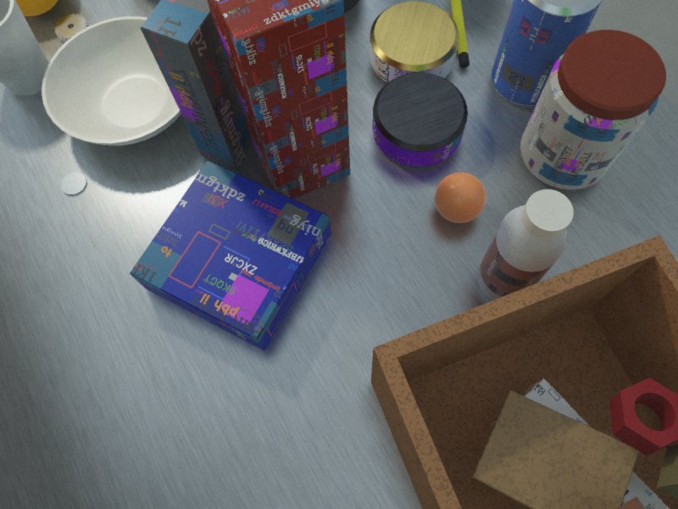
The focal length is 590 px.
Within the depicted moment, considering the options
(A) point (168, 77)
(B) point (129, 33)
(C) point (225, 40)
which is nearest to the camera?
(C) point (225, 40)

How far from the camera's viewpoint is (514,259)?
0.410 m

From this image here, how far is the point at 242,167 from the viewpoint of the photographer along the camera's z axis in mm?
548

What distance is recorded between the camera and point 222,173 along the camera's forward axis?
501 millimetres

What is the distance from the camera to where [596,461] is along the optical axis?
371 millimetres

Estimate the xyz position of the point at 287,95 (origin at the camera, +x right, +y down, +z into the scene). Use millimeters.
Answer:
(-35, -109, 402)

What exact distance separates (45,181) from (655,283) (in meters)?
0.519

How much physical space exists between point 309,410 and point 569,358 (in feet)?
0.691

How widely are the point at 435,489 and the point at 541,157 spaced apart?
0.301m

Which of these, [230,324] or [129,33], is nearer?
[230,324]

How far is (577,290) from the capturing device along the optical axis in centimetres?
38.3

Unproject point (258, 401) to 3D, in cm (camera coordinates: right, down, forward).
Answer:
(-6.4, 11.7, 46.7)

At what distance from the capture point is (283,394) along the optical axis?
0.468 meters

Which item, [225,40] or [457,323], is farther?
[225,40]

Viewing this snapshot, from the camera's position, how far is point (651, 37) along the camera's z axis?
1.355m

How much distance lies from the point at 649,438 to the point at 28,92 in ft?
2.008

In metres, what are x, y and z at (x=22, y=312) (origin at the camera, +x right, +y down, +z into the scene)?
(-0.272, 0.050, 0.503)

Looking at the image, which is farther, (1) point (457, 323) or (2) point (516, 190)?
(2) point (516, 190)

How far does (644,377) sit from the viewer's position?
1.435ft

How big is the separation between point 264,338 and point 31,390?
0.647 ft

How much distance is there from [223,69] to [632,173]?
370mm

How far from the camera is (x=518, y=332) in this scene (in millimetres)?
454

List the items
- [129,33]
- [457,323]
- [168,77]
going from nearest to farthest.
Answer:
[457,323]
[168,77]
[129,33]
